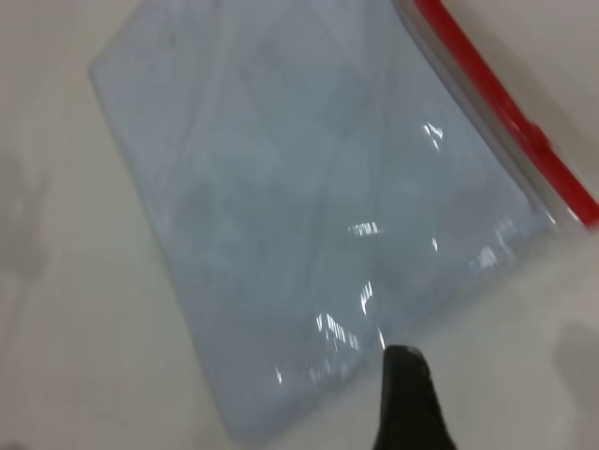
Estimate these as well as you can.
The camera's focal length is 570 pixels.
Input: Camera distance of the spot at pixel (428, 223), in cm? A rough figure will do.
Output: 28 cm, roughly.
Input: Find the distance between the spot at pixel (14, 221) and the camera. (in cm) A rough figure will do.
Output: 49 cm.
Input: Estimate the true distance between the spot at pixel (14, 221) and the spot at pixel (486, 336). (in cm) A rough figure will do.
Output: The distance is about 40 cm.
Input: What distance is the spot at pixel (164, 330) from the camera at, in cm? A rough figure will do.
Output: It's roughly 38 cm from the lens.
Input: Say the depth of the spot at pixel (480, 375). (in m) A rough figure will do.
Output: Estimated at 0.26 m.
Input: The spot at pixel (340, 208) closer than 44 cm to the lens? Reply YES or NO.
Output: YES
